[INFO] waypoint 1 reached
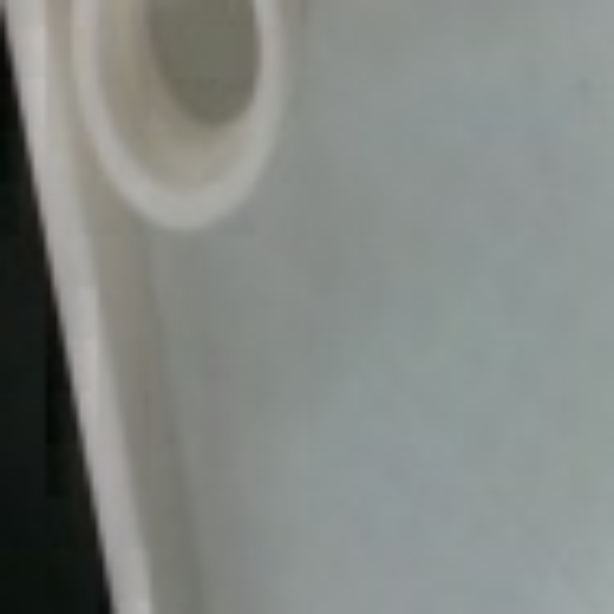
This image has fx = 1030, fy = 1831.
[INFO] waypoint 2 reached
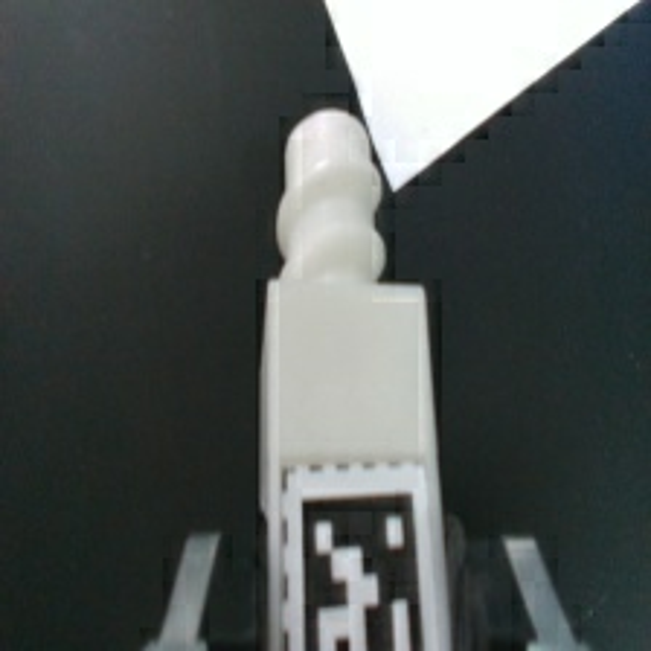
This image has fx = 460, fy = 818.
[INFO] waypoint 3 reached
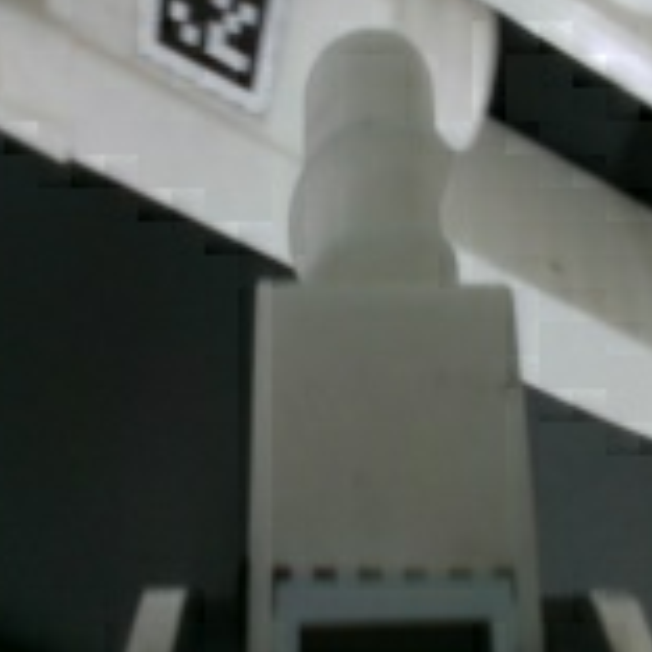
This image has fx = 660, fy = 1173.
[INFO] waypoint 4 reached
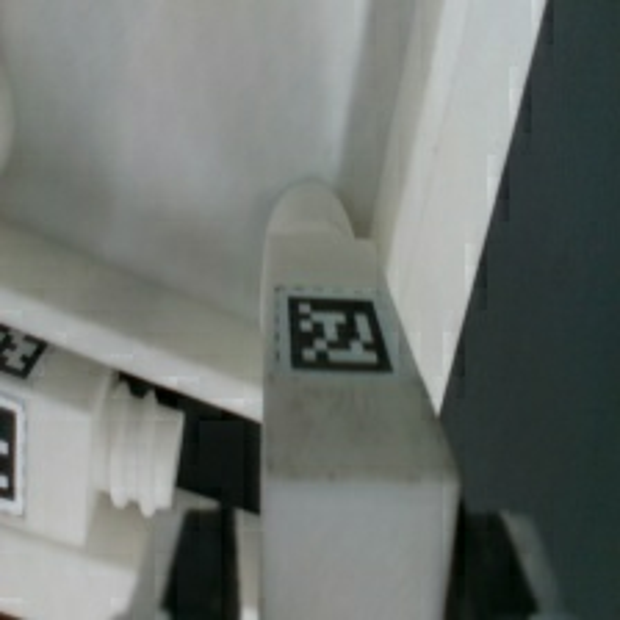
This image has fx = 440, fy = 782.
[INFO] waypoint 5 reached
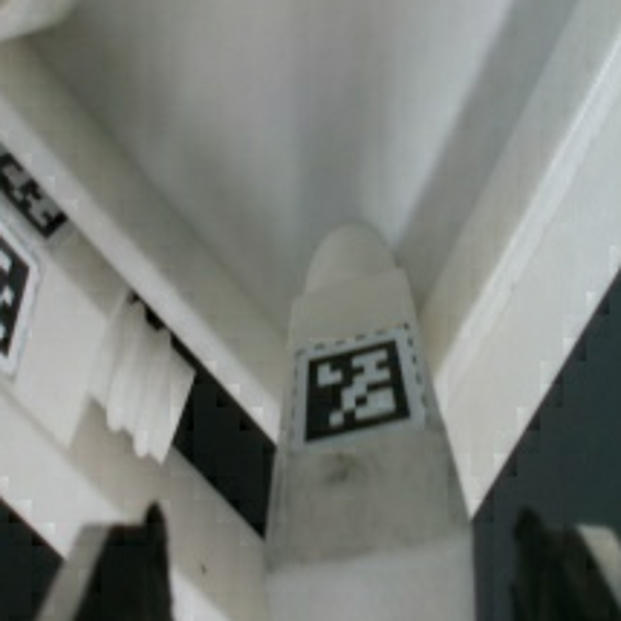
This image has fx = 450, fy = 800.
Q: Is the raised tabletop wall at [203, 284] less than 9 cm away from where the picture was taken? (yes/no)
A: no
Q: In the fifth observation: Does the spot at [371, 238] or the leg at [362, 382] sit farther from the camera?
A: the spot at [371, 238]
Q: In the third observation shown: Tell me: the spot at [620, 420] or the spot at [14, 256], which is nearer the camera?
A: the spot at [620, 420]
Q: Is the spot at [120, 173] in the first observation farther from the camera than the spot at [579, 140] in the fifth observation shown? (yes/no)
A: yes
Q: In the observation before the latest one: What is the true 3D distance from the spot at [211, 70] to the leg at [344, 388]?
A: 8.8 cm
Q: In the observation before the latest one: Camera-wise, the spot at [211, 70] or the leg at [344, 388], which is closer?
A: the leg at [344, 388]
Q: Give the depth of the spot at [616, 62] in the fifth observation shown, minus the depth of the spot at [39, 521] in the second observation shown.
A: 2.0 cm
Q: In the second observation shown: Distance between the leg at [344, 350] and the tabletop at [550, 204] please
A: 8.7 cm
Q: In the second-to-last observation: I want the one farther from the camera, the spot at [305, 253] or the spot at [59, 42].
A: the spot at [59, 42]
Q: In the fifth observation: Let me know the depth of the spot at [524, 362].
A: 12.9 cm
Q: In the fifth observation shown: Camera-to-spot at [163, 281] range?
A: 12.7 cm
